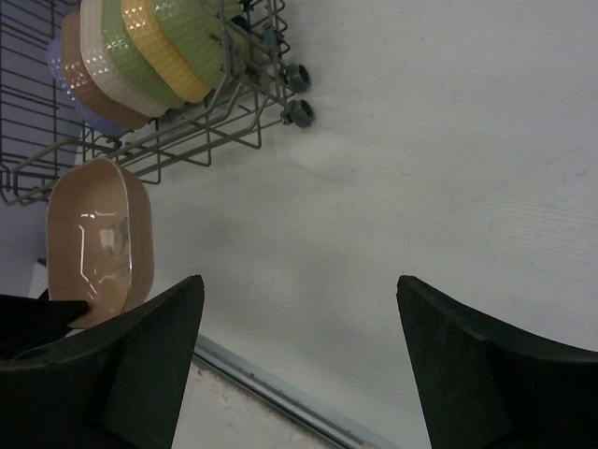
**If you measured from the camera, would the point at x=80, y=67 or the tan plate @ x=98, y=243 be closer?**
the tan plate @ x=98, y=243

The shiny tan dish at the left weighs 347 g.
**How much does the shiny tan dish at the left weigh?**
The shiny tan dish weighs 347 g.

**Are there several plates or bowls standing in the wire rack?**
Yes, several dishes in different colours are standing in the rack.

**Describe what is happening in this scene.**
A wire dish rack holding several coloured dishes sits over a pale, smooth surface. A shiny tan dish is near the rack at the left, with a dark object touching its edge. Two dark gripper fingers reach in from the bottom of the view.

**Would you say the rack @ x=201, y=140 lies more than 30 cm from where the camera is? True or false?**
true

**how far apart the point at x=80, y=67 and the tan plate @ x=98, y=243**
around 24.0 cm

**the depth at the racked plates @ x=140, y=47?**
around 39.9 cm

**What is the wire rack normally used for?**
It is normally used for holding dishes while they are washed or dried.

